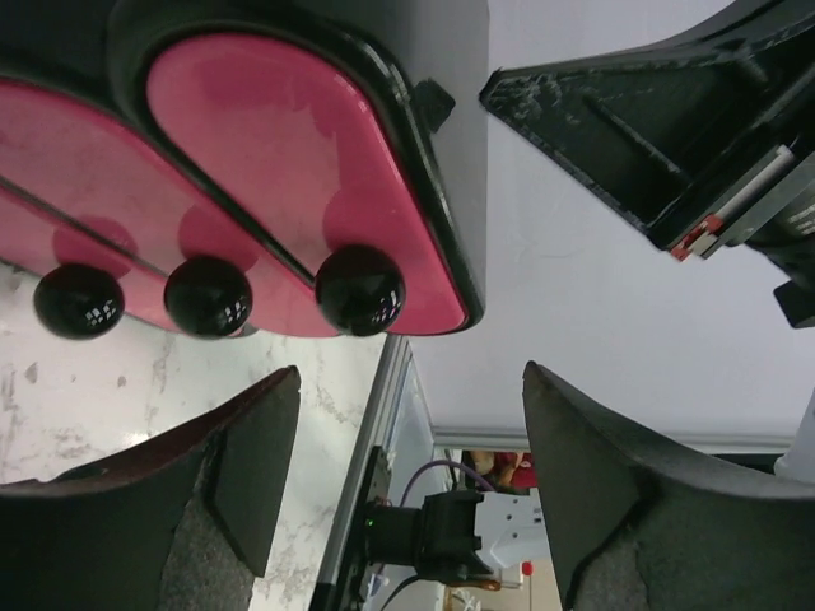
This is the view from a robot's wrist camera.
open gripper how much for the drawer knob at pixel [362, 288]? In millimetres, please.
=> 30 mm
